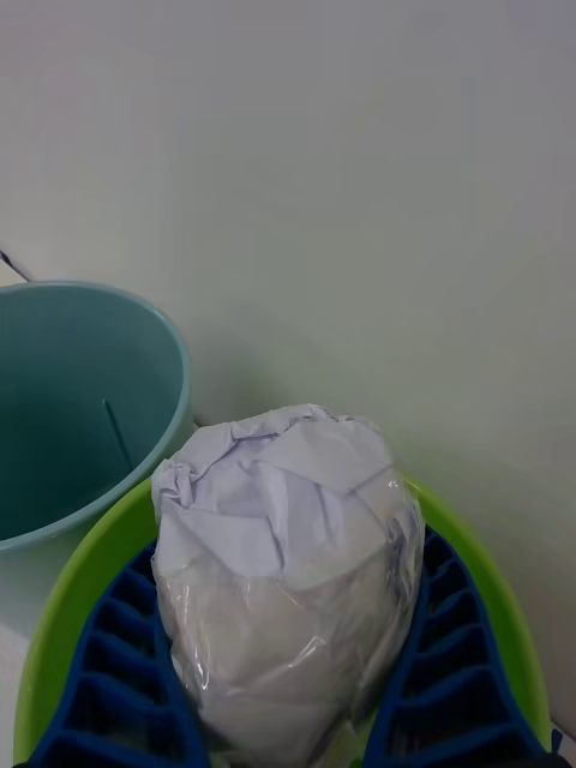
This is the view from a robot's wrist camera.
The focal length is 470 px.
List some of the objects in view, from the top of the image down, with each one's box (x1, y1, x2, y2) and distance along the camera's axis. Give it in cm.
- teal bin: [0, 283, 192, 550]; 33.7 cm
- green bin: [14, 480, 550, 762]; 19.1 cm

